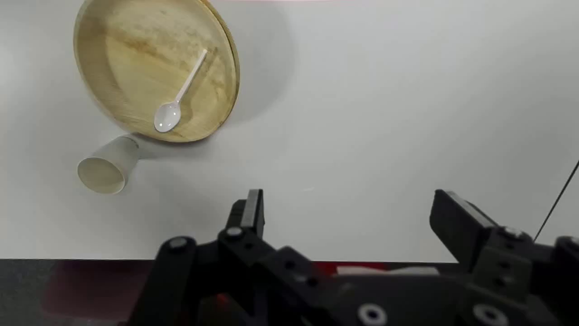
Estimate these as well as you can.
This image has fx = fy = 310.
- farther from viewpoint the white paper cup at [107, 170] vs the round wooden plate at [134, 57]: The white paper cup.
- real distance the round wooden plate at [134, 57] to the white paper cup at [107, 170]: 8.6 in.
